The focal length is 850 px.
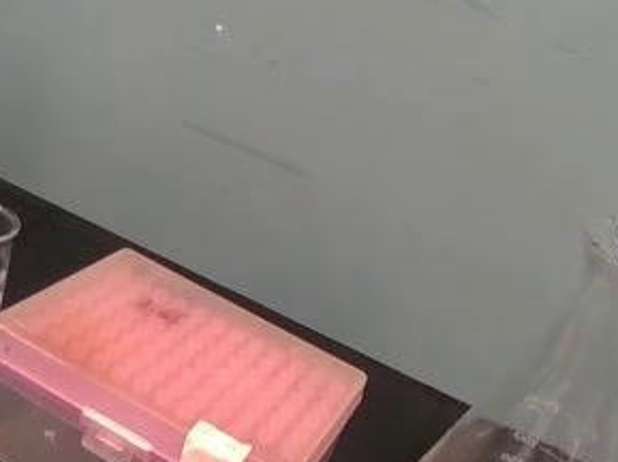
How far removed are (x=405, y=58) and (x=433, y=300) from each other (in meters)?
0.201

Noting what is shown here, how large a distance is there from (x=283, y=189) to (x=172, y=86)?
12.9cm

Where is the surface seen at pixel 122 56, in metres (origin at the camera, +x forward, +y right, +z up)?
(0.730, -0.159, 0.150)

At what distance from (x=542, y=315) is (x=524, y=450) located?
1.405ft

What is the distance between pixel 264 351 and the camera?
32.4 centimetres

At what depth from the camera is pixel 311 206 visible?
714 millimetres

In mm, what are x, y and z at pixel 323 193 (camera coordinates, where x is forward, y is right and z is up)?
(707, 13, 31)

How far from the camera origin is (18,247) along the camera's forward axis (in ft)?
1.402

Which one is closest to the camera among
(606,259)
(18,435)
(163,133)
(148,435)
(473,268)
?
(606,259)

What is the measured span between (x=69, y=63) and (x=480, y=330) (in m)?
0.426

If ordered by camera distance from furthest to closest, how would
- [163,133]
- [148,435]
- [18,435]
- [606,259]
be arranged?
1. [163,133]
2. [18,435]
3. [148,435]
4. [606,259]

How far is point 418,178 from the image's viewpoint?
673 mm

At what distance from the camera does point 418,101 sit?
65.3 cm

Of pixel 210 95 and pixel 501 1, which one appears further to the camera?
pixel 210 95

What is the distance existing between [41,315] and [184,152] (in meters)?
0.456

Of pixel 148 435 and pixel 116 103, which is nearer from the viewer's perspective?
pixel 148 435

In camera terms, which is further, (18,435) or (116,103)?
(116,103)

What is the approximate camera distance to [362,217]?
0.701m

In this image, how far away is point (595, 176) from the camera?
624mm

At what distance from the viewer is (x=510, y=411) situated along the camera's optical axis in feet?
0.878

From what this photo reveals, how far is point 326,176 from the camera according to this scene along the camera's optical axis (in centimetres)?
70.1

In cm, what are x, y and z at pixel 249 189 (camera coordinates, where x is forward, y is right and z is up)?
(73.0, -5.1, 3.6)

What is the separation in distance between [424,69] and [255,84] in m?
0.142
